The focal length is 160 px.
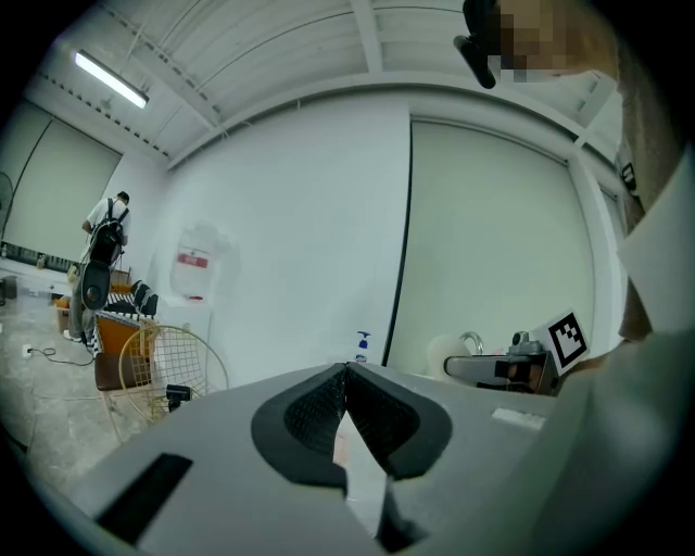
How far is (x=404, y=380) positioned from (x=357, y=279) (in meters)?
0.65

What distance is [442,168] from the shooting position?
866 millimetres

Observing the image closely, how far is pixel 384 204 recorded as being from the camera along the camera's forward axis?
2.464 feet

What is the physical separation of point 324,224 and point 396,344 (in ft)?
2.35

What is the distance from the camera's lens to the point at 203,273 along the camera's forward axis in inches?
34.30

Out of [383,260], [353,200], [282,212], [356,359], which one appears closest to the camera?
[356,359]

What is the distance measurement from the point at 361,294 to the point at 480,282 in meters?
0.64

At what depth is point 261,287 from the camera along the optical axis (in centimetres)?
84.9

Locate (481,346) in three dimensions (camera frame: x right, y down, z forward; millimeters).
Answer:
(418, 211, 402)

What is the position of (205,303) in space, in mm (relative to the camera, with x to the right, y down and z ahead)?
(-948, 167, 901)

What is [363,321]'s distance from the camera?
0.68 meters

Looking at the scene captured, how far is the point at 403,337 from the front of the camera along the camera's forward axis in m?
0.77

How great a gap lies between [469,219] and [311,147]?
3.745 feet

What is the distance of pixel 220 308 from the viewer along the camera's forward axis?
907 mm

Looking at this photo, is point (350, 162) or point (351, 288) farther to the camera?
point (350, 162)

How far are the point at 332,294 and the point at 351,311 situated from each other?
113 millimetres

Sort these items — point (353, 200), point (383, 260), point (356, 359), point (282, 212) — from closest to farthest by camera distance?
point (356, 359), point (383, 260), point (353, 200), point (282, 212)

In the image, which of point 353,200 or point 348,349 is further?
point 353,200

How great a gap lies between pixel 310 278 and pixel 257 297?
0.34 meters

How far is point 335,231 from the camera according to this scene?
792 millimetres

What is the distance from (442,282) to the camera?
0.77 metres

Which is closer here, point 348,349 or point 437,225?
point 348,349

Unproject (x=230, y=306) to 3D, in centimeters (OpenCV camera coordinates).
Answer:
(-71.6, 17.3, 88.7)
